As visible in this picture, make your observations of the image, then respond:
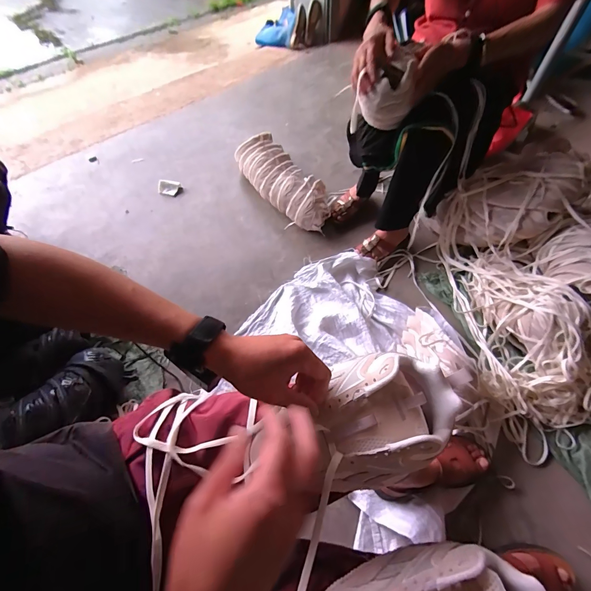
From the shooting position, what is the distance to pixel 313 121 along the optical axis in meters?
1.612

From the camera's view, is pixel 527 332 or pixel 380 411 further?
pixel 527 332

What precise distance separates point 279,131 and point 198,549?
5.580ft

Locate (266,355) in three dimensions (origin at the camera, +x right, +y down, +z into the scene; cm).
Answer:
(-3.1, 6.3, 32.8)

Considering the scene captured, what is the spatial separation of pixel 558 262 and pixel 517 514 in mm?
623

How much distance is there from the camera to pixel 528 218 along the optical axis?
2.700ft

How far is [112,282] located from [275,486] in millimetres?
237

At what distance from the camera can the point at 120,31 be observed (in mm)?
1996

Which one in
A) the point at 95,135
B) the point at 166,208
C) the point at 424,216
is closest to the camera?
the point at 424,216

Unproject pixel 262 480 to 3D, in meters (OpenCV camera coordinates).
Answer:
(-0.024, 0.132, 0.223)

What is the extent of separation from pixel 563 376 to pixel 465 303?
295mm

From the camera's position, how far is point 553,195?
2.598 feet

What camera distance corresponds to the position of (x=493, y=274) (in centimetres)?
91.0

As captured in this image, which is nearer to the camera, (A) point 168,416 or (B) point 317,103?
(A) point 168,416

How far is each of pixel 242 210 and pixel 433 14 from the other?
830mm

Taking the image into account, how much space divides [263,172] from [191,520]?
1.168m

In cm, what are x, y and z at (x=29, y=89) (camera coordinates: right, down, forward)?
(-142.9, -110.6, 167.8)

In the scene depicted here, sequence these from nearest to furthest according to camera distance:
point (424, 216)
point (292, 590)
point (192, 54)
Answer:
1. point (292, 590)
2. point (424, 216)
3. point (192, 54)

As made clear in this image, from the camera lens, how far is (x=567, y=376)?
2.478 feet

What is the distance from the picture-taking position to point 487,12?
747 mm

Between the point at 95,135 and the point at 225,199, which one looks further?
the point at 95,135

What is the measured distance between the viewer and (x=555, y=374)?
775 mm

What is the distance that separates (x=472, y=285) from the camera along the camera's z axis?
37.90 inches
